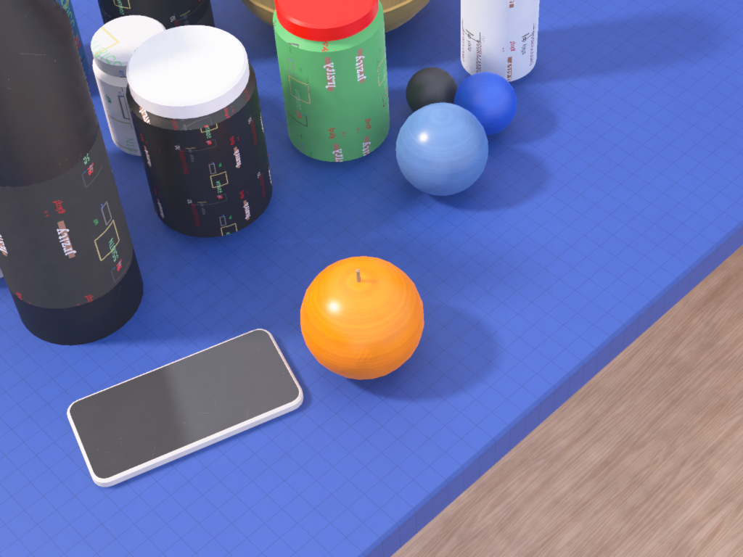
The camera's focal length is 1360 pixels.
Checking: how far is the surface at (144, 454) from the ball at (430, 88)?

14 inches.

the ball at (430, 88) or the surface at (13, 231) nearer to camera

The surface at (13, 231).

Can you estimate how far the surface at (48, 505) is from the surface at (341, 202)?

12 inches.

